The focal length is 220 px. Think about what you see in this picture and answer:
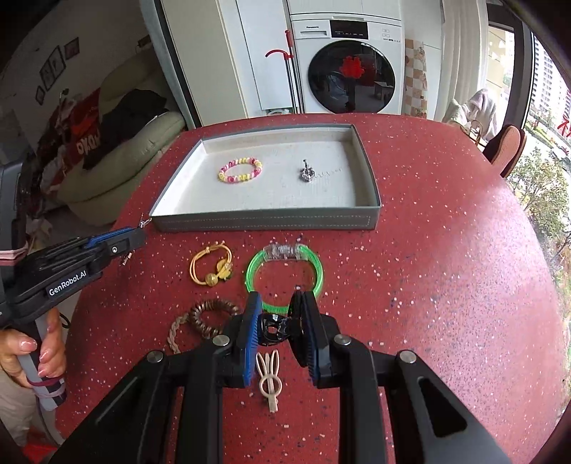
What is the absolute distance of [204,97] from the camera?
2.846 ft

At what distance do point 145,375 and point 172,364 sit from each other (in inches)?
0.51

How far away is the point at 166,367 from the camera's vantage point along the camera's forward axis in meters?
0.061

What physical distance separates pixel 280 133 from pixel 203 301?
12.11 inches

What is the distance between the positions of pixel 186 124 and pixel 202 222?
3.645 feet

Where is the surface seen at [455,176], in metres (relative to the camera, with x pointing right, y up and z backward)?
(0.296, 0.113, -0.268)

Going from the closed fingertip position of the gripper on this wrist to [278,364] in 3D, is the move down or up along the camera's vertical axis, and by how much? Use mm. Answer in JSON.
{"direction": "down", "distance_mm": 67}

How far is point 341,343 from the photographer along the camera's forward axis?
71 millimetres

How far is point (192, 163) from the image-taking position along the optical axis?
360mm

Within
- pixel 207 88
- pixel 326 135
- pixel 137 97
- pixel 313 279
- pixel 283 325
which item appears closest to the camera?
pixel 283 325

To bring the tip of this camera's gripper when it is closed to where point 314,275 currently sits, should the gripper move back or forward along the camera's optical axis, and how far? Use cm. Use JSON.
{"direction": "forward", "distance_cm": 8.5}

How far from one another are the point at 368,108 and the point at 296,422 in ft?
4.607

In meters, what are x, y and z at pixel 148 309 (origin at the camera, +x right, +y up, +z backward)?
(-0.156, -0.079, -0.219)

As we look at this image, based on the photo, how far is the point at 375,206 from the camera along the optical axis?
206mm

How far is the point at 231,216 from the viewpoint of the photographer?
0.241 metres

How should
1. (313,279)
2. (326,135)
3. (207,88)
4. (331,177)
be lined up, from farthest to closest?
(207,88), (326,135), (331,177), (313,279)

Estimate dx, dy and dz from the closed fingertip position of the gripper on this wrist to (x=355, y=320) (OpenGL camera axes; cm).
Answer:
(6.7, -3.3, -5.1)

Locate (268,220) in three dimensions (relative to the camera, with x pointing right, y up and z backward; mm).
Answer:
(-12, 25, -241)

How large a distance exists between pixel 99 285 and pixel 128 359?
0.488 ft

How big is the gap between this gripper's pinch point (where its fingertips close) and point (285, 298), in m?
0.078

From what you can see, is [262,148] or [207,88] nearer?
[262,148]

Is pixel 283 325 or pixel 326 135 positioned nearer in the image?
pixel 283 325

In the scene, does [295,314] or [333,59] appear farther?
[333,59]

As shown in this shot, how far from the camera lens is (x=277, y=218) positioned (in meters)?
0.237

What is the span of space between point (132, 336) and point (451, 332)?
13.55 inches

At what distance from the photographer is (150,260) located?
26.3 centimetres

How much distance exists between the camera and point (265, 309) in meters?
0.191
